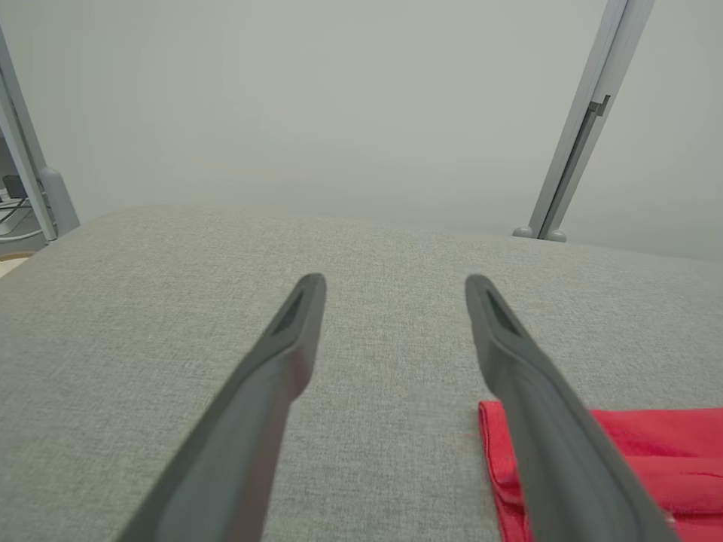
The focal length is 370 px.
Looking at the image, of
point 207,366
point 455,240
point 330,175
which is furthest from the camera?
point 330,175

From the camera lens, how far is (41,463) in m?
0.20

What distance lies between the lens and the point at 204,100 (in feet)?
2.22

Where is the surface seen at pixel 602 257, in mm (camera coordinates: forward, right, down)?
(398, 281, -16)

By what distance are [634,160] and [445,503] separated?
2.329ft

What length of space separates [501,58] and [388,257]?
16.85 inches

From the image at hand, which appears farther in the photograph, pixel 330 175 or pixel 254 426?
pixel 330 175

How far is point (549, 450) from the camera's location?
5.8 centimetres

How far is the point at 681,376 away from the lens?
9.64 inches

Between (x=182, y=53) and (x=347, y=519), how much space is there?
2.391ft

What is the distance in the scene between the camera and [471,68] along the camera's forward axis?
1.877 feet

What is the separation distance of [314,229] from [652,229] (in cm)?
70.5

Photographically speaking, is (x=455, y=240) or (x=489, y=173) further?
(x=489, y=173)

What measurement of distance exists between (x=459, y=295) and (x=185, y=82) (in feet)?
2.07

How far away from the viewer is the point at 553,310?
303 millimetres

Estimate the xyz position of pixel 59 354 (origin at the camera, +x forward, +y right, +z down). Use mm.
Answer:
(258, -196, 54)

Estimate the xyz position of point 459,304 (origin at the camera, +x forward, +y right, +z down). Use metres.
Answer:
(0.306, 0.082, 0.028)

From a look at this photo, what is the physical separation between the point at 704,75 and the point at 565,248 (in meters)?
0.45

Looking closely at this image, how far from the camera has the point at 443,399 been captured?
0.23 m

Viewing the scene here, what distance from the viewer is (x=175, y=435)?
0.691ft

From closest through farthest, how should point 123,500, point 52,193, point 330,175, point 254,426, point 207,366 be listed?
point 254,426 → point 123,500 → point 207,366 → point 330,175 → point 52,193

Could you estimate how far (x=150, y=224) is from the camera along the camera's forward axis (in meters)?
0.42

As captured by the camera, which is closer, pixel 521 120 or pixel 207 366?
pixel 207 366
